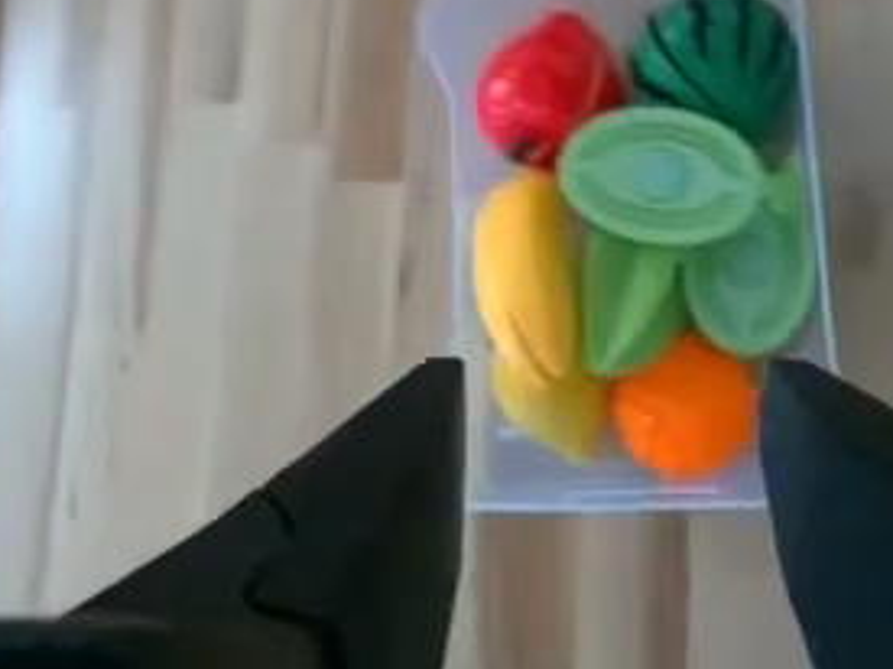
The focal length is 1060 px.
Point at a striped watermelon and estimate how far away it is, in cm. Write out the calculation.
Location: (716, 53)
Opposite edges: (646, 20), (793, 96)
Apparent size = sqrt((793 - 646)^2 + (96 - 20)^2) = 165 px
Physical size: about 6.0 cm
Distance from the camera = focal length * physical size / apparent size = 1060 * 6.0 / 165 = 38.5 cm
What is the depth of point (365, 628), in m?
0.06
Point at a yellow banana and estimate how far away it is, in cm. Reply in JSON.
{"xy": [524, 300], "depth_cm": 38.1}
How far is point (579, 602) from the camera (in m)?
0.41
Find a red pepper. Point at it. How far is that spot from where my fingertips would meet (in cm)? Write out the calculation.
Where the fingertips would meet: pixel (634, 414), depth: about 11.0 cm
Red pepper: pixel (547, 86), depth: about 40.3 cm
Forward = object depth - fingertip depth = 40.3 - 11.0 = 29.3 cm
Right of the fingertips: about -0.6 cm
Down from the fingertips: about -7.4 cm
Straight-line distance = sqrt(forward^2 + right^2 + down^2) = sqrt(29.3^2 + (-0.6)^2 + (-7.4)^2) = 30.2 cm
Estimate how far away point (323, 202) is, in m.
0.49
